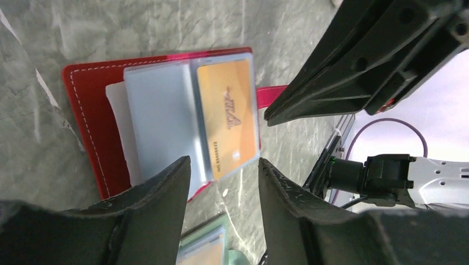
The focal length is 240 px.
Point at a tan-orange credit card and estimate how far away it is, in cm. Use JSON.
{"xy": [225, 85], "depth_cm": 17.9}
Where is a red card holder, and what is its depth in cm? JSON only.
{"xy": [87, 77], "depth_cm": 11.6}
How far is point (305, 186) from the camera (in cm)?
41.1
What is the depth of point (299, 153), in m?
0.37
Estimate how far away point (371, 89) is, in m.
0.17
